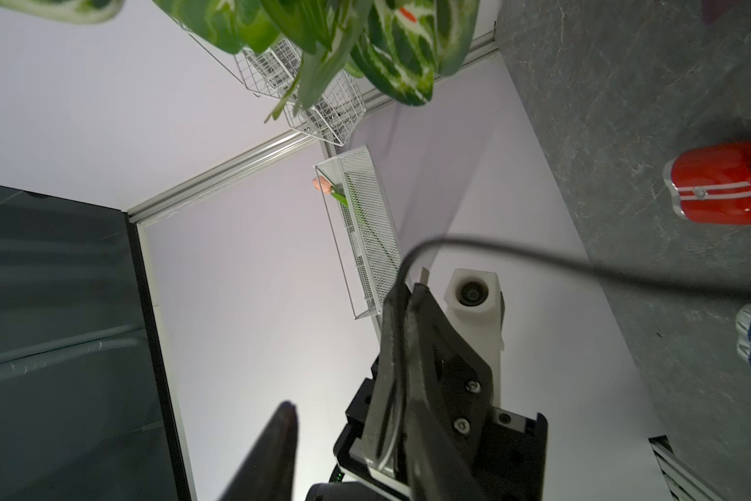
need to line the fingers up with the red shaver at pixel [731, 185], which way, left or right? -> right
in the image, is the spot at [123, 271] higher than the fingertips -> yes
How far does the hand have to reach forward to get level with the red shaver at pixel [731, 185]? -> 15.0 cm
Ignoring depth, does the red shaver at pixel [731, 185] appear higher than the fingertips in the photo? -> yes
